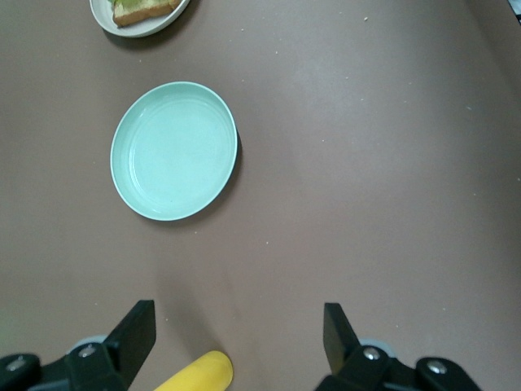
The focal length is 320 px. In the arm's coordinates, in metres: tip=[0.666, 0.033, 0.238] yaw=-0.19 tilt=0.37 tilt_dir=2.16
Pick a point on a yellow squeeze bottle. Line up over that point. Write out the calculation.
Yellow squeeze bottle: pixel (210, 374)
Going straight down, the gripper lands at: (303, 271)
Error right in the picture: about -0.103 m
Error up in the picture: about -0.112 m
Picture right, in the arm's axes = (cos(yaw), sin(yaw)) = (cos(-0.19), sin(-0.19)) = (0.982, -0.189)
Picture up, in the arm's axes = (-sin(yaw), cos(yaw)) = (0.189, 0.982)
Move = error right * picture right + error up * picture up = -0.103 * (0.982, -0.189) + (-0.112) * (0.189, 0.982) = (-0.122, -0.091) m
New position = tip + move = (0.666, 0.033) + (-0.122, -0.091) = (0.544, -0.058) m
Distance to move = sqrt((-0.122)^2 + (-0.091)^2) = 0.152 m
Lined up before moving (within 0.02 m)? 0.152 >= 0.02, so no
